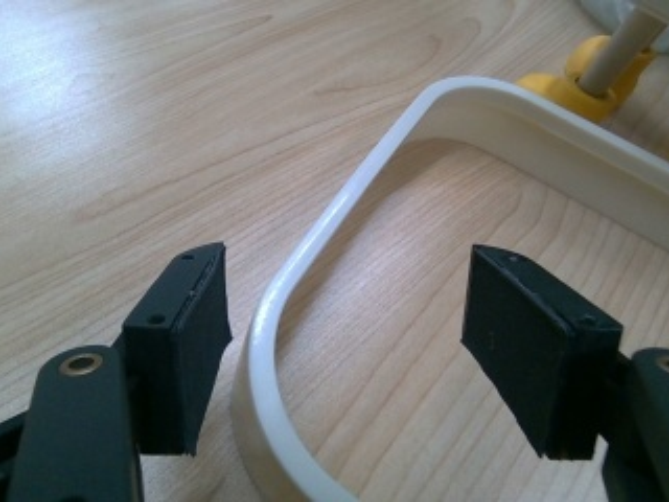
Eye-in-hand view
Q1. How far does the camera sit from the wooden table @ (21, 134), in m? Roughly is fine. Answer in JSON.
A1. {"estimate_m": 0.16}

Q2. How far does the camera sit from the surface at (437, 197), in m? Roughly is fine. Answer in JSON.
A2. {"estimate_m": 0.19}

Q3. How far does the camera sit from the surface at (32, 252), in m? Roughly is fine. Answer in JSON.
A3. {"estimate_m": 0.13}

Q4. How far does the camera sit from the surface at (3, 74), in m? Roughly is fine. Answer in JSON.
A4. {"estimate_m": 0.17}

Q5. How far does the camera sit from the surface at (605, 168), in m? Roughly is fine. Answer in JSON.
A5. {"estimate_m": 0.19}

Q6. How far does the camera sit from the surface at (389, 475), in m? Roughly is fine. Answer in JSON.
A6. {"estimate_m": 0.12}

